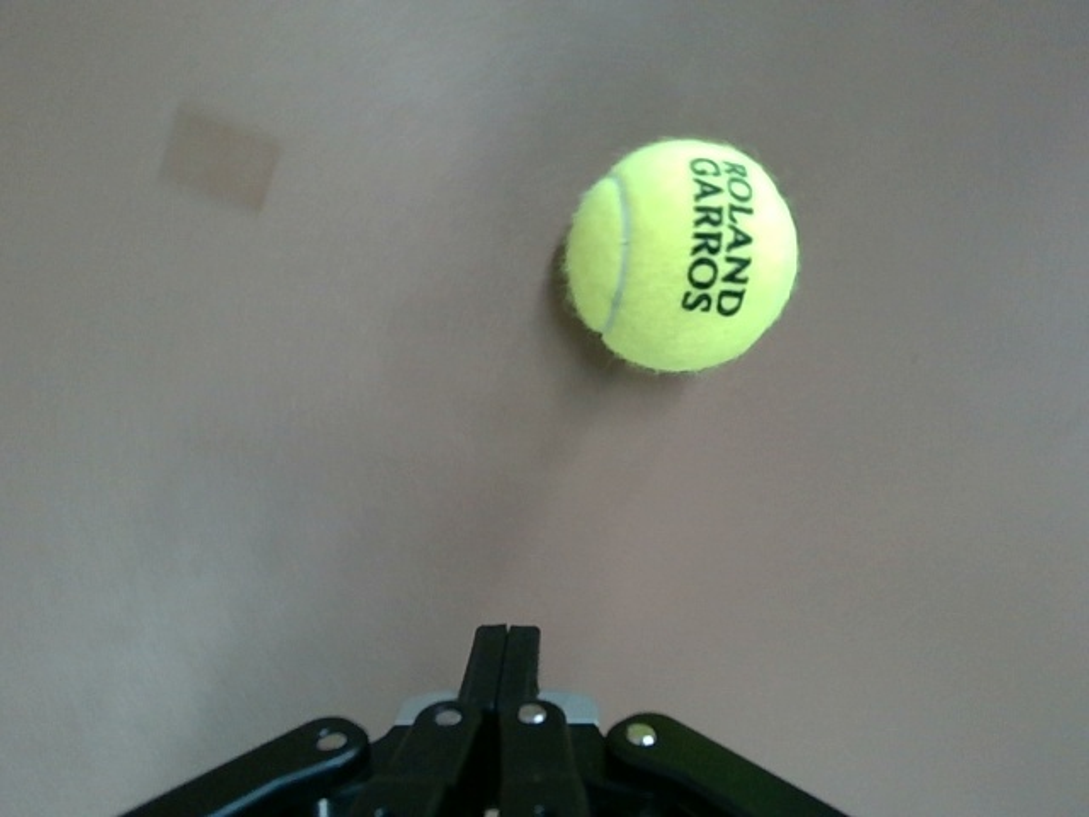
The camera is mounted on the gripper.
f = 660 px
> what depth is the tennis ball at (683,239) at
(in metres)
Around 0.173m
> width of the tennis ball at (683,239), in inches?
Around 2.5in
